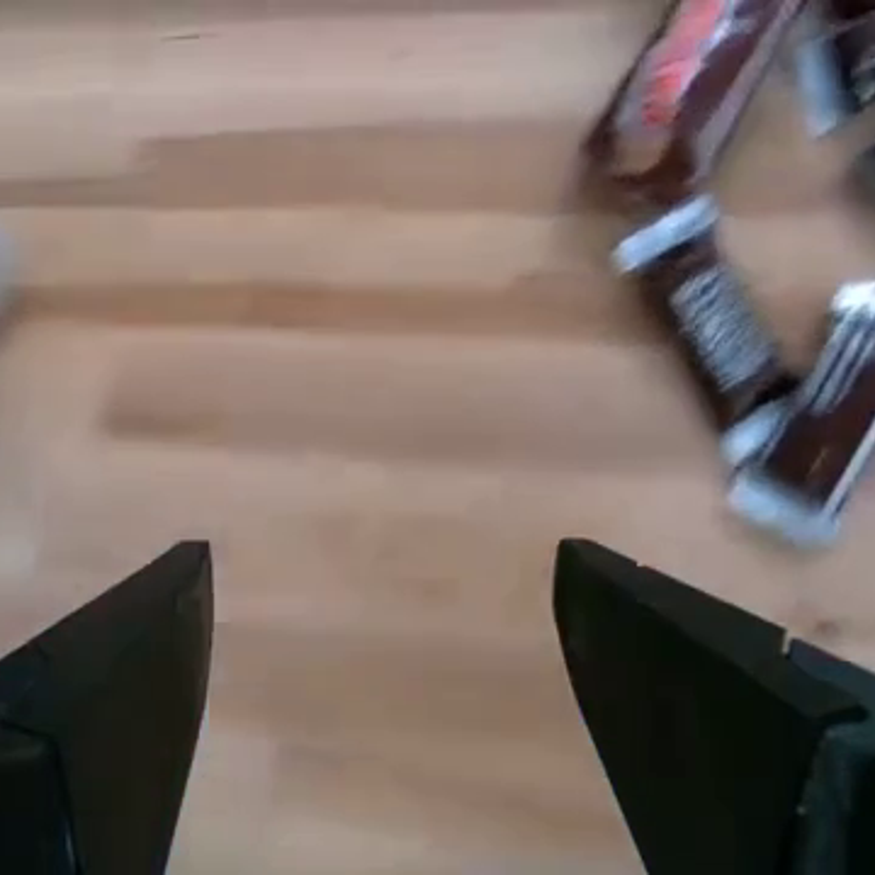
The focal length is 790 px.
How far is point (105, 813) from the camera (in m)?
0.067
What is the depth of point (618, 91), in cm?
25.2
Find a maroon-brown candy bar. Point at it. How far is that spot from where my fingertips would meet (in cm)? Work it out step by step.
Where the fingertips would meet: at (398, 571), depth ≈ 10.9 cm
Maroon-brown candy bar: at (664, 125), depth ≈ 23.9 cm
Ahead = object depth - fingertip depth = 23.9 - 10.9 = 13.0 cm
Right of the fingertips ≈ 9.4 cm
Down from the fingertips ≈ -11.4 cm
Total distance = sqrt(ahead^2 + right^2 + down^2) = sqrt(13.0^2 + 9.4^2 + (-11.4)^2) = 19.7 cm
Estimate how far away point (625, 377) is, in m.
0.258
